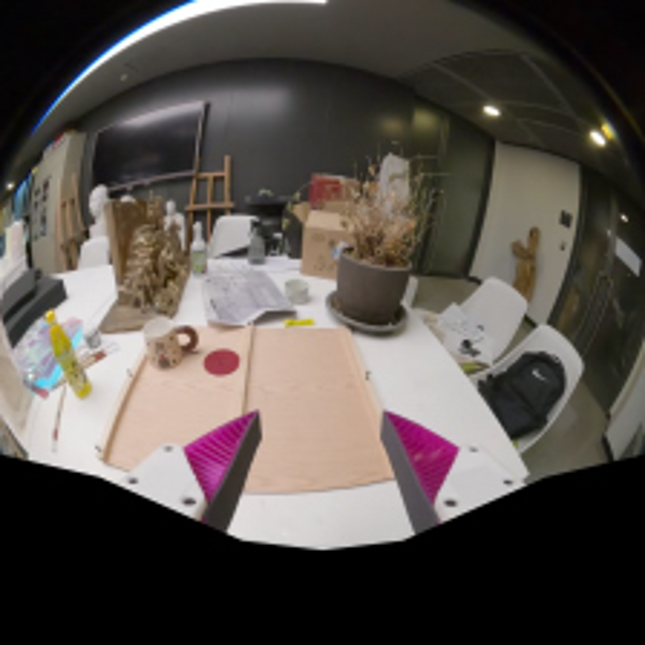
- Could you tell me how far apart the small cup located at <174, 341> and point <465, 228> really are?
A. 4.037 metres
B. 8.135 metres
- A
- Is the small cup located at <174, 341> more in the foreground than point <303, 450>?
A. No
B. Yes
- A
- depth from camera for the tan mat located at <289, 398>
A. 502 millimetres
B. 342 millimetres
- A
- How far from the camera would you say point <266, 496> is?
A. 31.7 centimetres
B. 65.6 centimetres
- A
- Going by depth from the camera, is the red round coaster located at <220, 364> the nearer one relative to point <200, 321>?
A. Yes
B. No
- A
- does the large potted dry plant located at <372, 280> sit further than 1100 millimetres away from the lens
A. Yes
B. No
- B
